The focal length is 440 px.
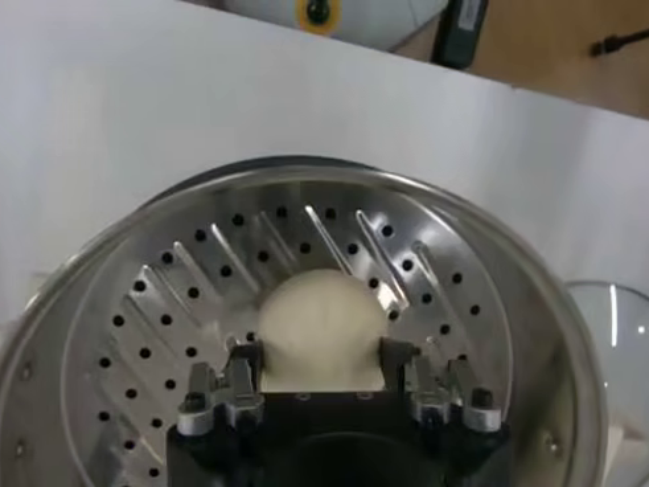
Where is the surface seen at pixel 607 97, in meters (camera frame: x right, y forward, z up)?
(0.759, 1.205, 0.392)

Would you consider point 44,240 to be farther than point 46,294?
Yes

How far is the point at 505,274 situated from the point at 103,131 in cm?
33.1

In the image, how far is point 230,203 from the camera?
0.239m

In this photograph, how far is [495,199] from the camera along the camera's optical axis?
1.409 feet

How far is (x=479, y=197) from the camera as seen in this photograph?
42.7 cm

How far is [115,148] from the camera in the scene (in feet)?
1.199

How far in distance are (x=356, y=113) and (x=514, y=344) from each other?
23.3 cm

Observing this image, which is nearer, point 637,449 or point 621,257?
point 637,449

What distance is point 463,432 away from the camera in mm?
147

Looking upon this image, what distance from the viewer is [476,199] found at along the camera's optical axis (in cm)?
42.7

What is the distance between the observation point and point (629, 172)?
1.465ft

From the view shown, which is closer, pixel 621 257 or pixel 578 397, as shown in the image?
pixel 578 397

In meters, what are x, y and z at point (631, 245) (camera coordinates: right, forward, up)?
(0.316, 0.460, -0.002)

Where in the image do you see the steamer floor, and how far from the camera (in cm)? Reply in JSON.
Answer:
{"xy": [175, 348], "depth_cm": 25.3}

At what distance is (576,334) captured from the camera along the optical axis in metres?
0.208

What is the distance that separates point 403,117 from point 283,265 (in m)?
0.218

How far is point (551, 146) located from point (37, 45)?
1.521ft
